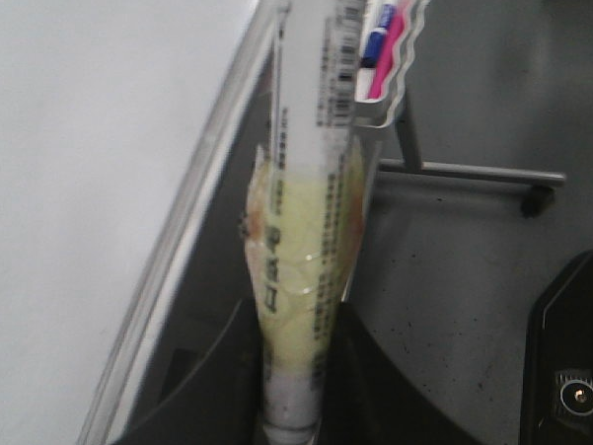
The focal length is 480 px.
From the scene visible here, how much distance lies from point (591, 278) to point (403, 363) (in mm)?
369

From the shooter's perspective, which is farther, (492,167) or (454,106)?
(454,106)

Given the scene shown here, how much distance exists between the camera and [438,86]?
1171mm

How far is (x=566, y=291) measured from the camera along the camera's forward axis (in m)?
0.849

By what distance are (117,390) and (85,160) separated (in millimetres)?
109

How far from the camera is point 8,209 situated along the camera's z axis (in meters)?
0.223

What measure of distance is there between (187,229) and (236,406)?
18.3cm

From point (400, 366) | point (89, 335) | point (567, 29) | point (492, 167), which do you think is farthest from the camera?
point (567, 29)

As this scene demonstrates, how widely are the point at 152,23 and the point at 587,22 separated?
120.8 cm

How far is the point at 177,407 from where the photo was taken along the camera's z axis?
2.82 inches

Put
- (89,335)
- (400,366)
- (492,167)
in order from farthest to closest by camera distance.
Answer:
(492,167), (400,366), (89,335)

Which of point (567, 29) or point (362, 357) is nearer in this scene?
point (362, 357)

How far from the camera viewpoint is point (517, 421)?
875 mm

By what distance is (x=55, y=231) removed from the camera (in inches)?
9.02

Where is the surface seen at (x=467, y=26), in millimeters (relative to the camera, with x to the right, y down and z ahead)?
(427, -492, 1206)

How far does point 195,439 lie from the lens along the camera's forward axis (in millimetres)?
64

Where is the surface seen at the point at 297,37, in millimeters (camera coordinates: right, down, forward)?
(0, -31, 81)

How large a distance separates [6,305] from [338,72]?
0.200m

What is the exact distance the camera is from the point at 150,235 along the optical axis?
0.246m

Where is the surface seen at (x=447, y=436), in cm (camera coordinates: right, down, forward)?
(2.0, 2.9, 6.8)

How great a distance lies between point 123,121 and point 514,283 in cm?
90.0

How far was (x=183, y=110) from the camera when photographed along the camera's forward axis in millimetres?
262
